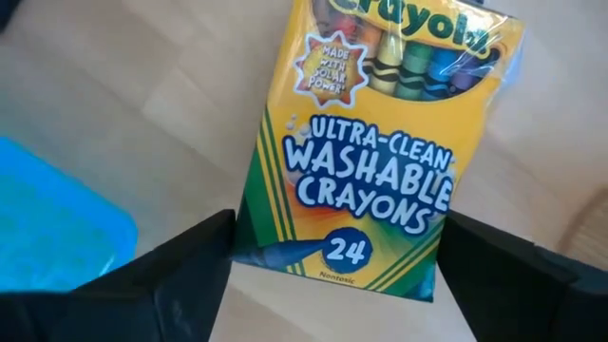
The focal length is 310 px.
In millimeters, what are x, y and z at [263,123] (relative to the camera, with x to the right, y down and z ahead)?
(-11, -13, 89)

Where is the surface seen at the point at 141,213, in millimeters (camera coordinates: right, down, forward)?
(-79, 21, 151)

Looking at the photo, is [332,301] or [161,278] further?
[332,301]

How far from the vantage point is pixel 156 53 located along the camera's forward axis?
0.449 feet

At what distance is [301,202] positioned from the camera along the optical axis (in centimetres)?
9.0

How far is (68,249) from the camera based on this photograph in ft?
0.463

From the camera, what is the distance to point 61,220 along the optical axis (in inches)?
5.43

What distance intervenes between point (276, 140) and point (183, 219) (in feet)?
0.295

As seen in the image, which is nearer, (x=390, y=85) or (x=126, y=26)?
(x=390, y=85)

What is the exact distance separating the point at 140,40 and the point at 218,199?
8.0 centimetres

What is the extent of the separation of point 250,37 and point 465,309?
0.434 feet

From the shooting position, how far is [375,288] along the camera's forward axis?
93 millimetres

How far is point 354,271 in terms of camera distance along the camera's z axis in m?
0.092

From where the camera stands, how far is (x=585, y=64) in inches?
6.16

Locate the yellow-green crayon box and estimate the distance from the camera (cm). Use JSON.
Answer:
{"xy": [380, 162], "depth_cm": 8.9}

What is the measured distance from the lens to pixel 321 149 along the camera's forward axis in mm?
89

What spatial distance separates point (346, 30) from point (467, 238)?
6.7 cm

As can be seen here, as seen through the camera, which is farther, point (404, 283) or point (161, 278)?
point (404, 283)
